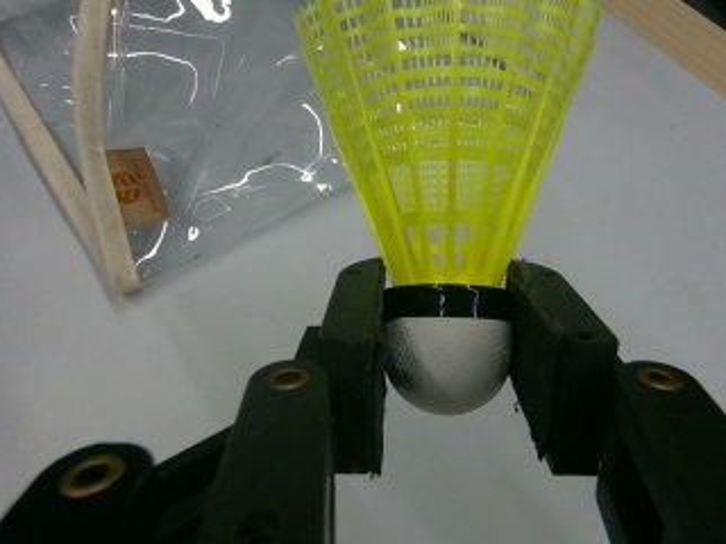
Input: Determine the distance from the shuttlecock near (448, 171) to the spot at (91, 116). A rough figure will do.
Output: About 18 cm, straight-line.
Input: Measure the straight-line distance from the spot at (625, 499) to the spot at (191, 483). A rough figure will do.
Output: They're about 6 cm apart.
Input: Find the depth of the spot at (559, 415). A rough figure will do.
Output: It's about 7 cm away.
